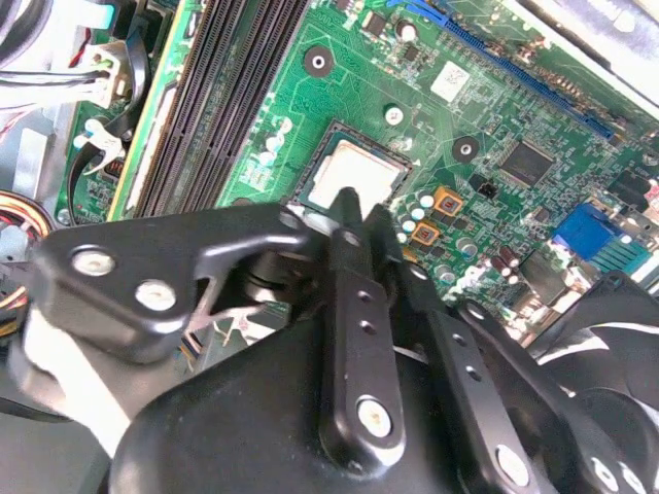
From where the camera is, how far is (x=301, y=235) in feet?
0.36

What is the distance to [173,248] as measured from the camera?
3.24 inches

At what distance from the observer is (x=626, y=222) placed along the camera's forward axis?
0.646 feet

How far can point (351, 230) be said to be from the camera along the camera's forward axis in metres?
0.13

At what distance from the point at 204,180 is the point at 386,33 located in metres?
0.10

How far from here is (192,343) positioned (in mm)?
225

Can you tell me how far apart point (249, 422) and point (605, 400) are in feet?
0.45

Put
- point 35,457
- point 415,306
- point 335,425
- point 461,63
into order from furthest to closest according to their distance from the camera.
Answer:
point 35,457
point 461,63
point 415,306
point 335,425

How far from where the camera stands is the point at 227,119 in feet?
0.56

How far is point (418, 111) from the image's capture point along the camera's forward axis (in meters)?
0.18

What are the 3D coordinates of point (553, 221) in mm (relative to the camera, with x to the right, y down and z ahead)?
(114, -12, 206)

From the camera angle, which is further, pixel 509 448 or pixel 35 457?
pixel 35 457

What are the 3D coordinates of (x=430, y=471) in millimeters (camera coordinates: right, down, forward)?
(17, 38, 67)

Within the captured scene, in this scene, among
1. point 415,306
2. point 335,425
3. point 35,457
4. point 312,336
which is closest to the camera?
point 335,425

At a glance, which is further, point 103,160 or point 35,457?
point 35,457

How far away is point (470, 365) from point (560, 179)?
146mm

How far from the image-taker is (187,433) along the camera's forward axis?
0.05m

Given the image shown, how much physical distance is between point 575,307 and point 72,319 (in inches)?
6.86

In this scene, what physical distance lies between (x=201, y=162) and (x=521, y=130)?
143 millimetres

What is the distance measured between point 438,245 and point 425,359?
127 millimetres

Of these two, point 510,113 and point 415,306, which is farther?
point 510,113

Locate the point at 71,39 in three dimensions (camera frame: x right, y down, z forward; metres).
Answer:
(-0.108, -0.086, 0.169)

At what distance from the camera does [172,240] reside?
8.4 centimetres
